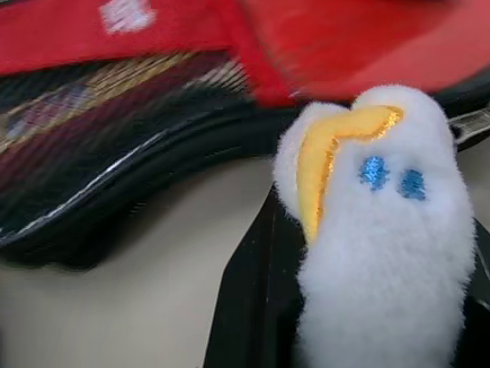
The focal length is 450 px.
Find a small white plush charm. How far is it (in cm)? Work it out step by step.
Location: (377, 203)
Endpoints: (304, 259), (474, 234)
Apparent span = sqrt((474 - 304)^2 + (259 - 234)^2) = 172 px
Physical span: about 2.5 cm
Depth = focal length * physical span / apparent span = 450 * 2.5 / 172 = 6.5 cm
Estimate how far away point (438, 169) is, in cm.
6.6
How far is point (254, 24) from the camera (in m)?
0.154
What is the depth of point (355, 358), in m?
0.056
